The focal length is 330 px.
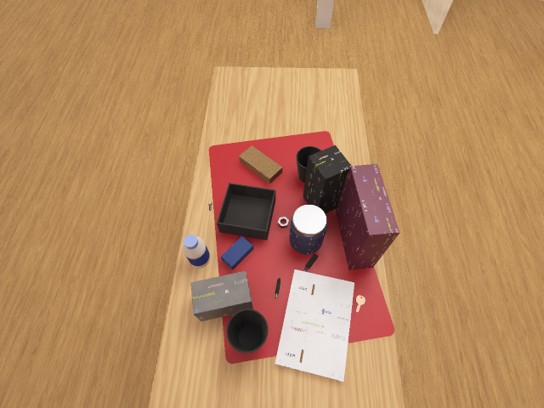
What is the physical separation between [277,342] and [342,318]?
15.4cm

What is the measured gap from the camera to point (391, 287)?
157.5cm

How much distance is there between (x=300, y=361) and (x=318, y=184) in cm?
38.5

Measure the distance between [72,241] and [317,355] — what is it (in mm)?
1540

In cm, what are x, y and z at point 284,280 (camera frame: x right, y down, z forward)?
(2.9, 18.4, 78.1)

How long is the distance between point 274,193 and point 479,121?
190.7 centimetres

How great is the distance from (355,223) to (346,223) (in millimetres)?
76

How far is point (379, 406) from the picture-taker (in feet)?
2.14

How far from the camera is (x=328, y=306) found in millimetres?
739

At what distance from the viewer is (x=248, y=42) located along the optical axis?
2.55 metres

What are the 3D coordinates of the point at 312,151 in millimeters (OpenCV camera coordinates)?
(110, -143, 893)

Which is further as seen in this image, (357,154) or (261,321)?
(357,154)

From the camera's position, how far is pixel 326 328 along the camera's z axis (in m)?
0.71

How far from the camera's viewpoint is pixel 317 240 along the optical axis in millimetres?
747

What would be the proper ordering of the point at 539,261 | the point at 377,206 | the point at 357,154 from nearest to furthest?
the point at 377,206, the point at 357,154, the point at 539,261

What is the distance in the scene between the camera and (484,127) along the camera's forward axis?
208.2 cm

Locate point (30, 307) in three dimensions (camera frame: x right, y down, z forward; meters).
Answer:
(-1.145, 0.489, 1.546)

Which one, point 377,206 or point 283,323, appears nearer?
point 377,206

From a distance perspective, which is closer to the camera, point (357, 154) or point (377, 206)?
point (377, 206)

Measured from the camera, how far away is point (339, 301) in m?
0.74

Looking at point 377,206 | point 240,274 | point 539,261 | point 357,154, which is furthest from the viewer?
point 539,261

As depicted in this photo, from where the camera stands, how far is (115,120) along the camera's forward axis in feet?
7.05

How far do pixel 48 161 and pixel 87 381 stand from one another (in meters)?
1.31
